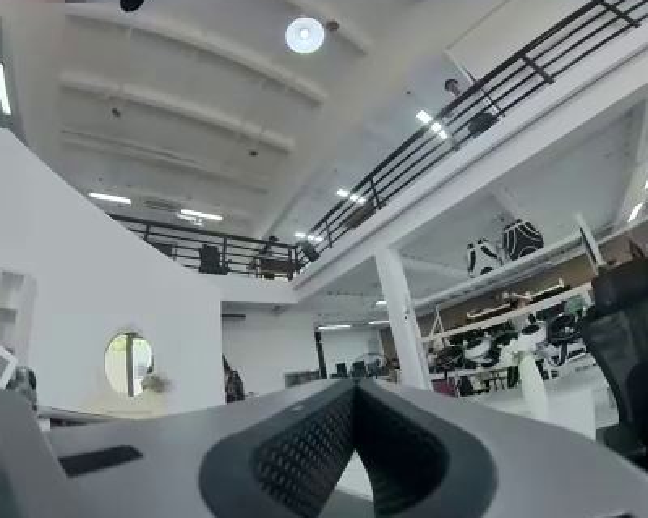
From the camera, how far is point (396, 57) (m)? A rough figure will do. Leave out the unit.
3.27
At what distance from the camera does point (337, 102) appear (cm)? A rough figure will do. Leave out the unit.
453
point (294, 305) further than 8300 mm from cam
No.
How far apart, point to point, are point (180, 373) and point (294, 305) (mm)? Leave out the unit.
3100
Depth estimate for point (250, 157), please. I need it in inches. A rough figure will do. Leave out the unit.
242
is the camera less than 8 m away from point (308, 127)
Yes.
